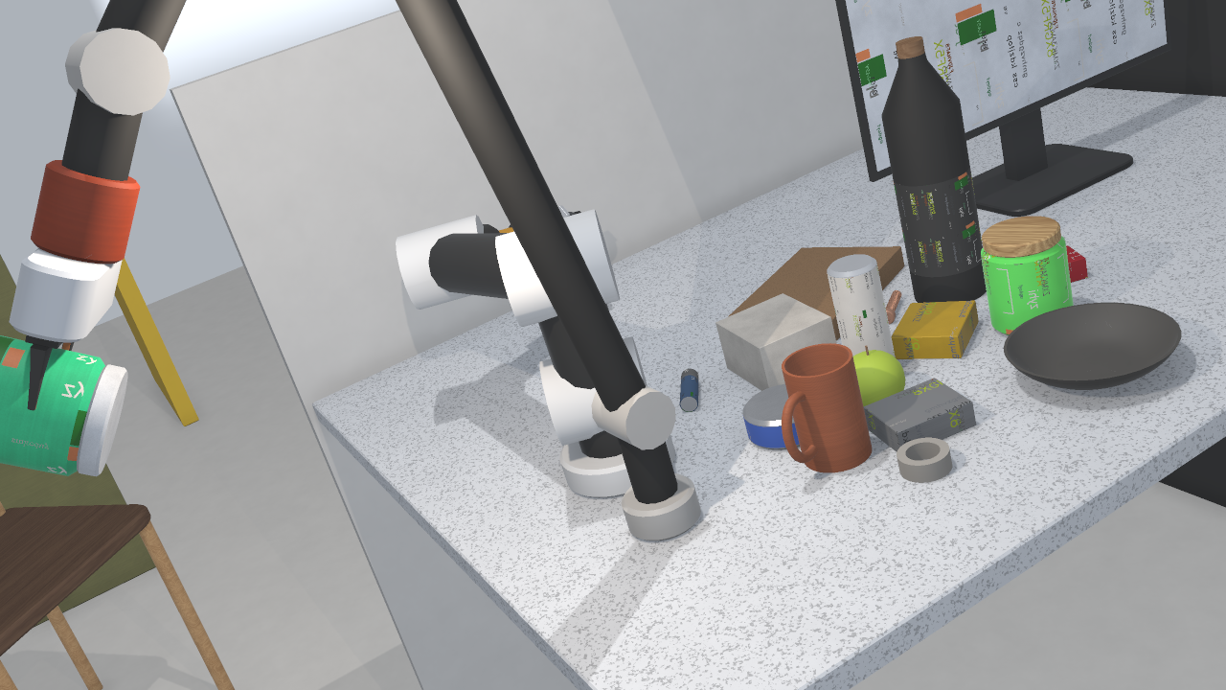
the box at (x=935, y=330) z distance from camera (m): 1.33
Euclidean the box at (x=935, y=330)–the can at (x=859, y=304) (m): 0.11
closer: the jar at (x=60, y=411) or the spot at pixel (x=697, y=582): jar at (x=60, y=411)
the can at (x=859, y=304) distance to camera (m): 1.28
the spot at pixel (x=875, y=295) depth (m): 1.28
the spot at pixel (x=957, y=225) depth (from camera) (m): 1.39
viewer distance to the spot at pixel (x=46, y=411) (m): 0.82
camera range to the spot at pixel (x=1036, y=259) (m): 1.27
